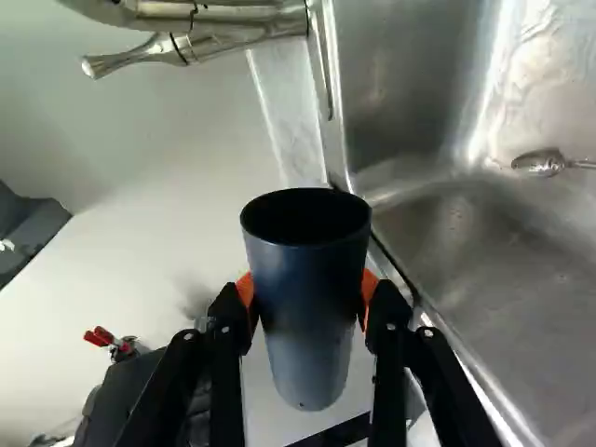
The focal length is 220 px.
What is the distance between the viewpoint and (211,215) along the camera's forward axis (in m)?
0.522

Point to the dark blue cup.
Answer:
[308, 316]

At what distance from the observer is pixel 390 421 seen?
8.2 cm

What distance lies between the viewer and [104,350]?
0.698m

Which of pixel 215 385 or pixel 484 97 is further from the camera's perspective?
pixel 484 97

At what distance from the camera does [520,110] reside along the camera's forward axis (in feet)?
0.887

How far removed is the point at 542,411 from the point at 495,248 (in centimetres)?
16.4

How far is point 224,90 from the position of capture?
38.6 cm

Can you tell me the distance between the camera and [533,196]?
28.0 cm

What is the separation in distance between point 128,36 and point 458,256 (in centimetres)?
55.1

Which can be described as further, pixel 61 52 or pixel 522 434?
pixel 61 52

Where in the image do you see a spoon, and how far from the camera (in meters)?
[540,163], 0.263 meters

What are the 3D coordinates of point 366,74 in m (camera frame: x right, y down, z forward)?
(0.076, -0.203, 0.284)

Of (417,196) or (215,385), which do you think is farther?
(417,196)

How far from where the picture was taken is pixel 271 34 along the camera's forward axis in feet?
0.871

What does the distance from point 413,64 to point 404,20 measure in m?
0.048

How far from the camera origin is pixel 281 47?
13.70 inches

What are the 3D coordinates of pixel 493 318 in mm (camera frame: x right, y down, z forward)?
(184, 86, 218)

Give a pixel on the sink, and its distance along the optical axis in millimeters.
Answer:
(438, 306), 240 millimeters

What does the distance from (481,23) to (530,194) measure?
0.714 ft
